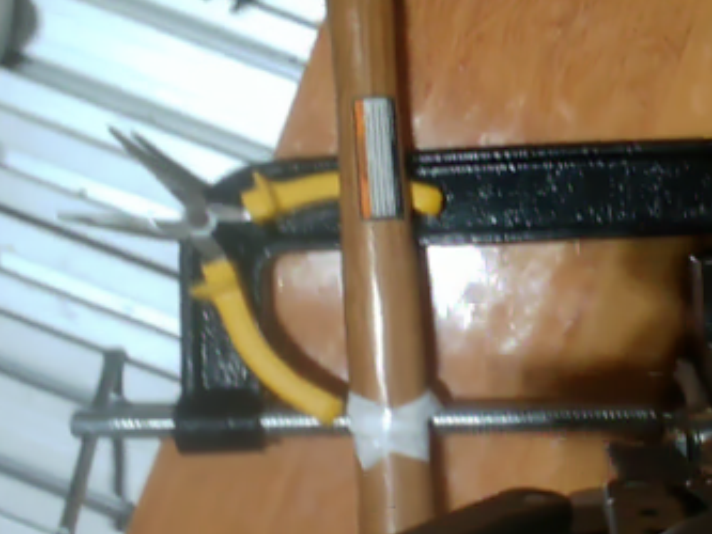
**What's the camera depth reading for the spot at pixel (471, 317)?**
45.3 cm

**At what distance from the camera does the spot at pixel (400, 90) appear?**
45.6 cm

**Looking at this photo, what's the depth of the spot at pixel (413, 513)?**
40.8 cm

**How far does the camera sit from the spot at pixel (659, 359)?**
44.0 cm

